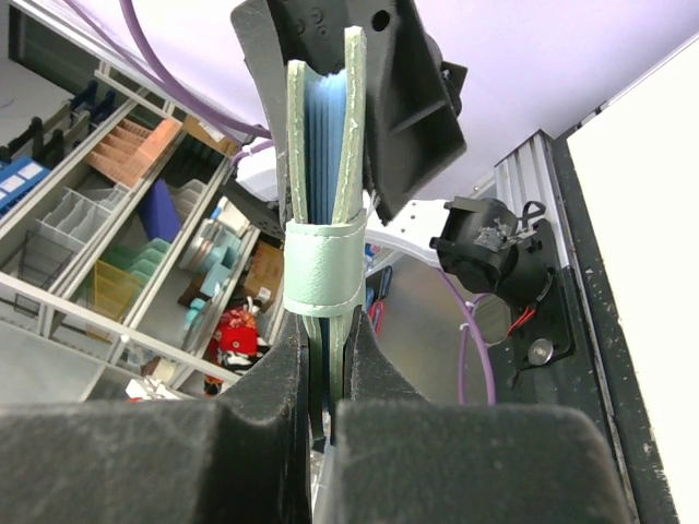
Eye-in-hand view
(1) In this image, which is closer: the spot at (273, 371) or the spot at (215, 364)? Format: JSON
Solution: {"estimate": "spot at (273, 371)"}
(2) Find the distance between the spot at (21, 48) and the camera. Give it in metres. Format: JSON
Solution: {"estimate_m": 2.54}
(3) closer to camera: the spot at (95, 372) or the spot at (201, 169)? Format: JSON
Solution: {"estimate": "spot at (95, 372)"}
(4) Tell me the distance from the camera to the spot at (161, 138). Give it in metres. Format: JSON
Solution: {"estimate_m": 2.31}
(5) If I'm looking through this camera, how far away is the spot at (178, 341)? Give it in metres. Format: JSON
Solution: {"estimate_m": 2.12}
